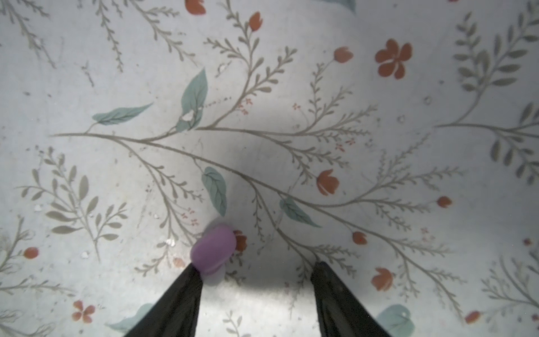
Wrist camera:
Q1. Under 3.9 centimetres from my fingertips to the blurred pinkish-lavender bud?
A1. Yes.

